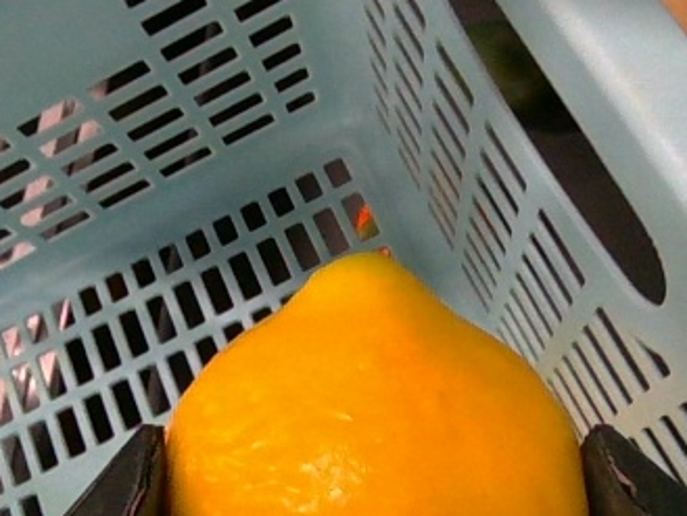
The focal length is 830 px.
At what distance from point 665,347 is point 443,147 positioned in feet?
0.388

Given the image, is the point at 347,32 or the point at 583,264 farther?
the point at 347,32

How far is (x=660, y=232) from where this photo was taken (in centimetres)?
15.7

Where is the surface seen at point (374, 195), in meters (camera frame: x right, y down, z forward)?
(0.014, -0.028, 0.374)

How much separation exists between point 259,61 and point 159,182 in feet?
0.242

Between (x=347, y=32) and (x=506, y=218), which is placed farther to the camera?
(x=347, y=32)

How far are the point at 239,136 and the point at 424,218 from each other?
0.091 m

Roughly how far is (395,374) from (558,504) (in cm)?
2.2

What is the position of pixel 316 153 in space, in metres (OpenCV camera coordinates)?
(-0.013, -0.047, 0.379)

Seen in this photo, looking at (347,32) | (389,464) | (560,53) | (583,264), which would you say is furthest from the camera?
(347,32)

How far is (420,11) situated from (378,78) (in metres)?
0.095

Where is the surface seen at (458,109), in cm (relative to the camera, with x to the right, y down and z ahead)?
(3.3, -4.3, 24.3)

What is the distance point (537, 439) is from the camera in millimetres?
90

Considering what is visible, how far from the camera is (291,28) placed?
32.3 cm

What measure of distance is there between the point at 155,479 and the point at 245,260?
29.9 centimetres

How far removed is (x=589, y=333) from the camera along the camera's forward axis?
220 millimetres

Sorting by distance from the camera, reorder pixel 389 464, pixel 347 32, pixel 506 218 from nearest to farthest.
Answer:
pixel 389 464, pixel 506 218, pixel 347 32

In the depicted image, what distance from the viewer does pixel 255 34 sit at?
12.82 inches

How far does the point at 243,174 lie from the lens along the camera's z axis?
376mm

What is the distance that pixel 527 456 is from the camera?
88 mm

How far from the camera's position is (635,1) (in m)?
0.155

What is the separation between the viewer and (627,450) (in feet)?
0.301

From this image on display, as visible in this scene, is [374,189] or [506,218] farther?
[374,189]
